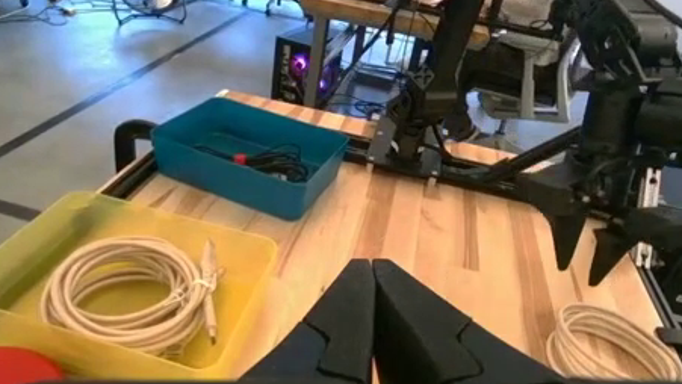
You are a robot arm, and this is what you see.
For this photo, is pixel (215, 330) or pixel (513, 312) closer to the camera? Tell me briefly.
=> The nearer one is pixel (215, 330).
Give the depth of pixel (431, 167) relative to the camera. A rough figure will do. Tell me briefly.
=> It's 823 mm away.
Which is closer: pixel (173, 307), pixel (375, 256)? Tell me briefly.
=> Pixel (173, 307) is nearer the lens.
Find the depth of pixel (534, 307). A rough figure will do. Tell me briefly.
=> Depth: 607 mm.
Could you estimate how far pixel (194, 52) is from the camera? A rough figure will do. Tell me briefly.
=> Estimated at 3607 mm.
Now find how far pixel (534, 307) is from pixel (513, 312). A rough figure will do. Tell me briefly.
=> Just about 34 mm.
